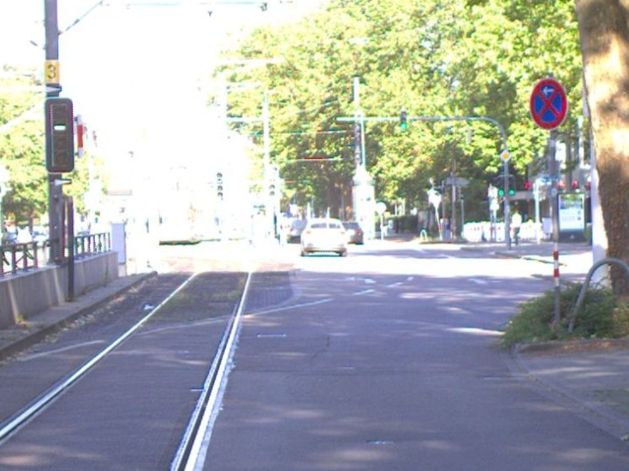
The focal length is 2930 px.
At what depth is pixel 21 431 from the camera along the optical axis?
68.6 feet

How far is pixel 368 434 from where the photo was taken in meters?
19.5

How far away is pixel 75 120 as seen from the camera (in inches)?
2028

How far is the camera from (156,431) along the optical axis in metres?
20.2

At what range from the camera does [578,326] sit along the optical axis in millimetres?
32933

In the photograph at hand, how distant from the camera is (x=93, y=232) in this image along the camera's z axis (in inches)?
2035

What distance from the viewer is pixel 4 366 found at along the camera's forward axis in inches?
1127

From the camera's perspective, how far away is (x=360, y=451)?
18.3 metres

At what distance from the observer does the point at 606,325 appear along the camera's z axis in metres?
32.8
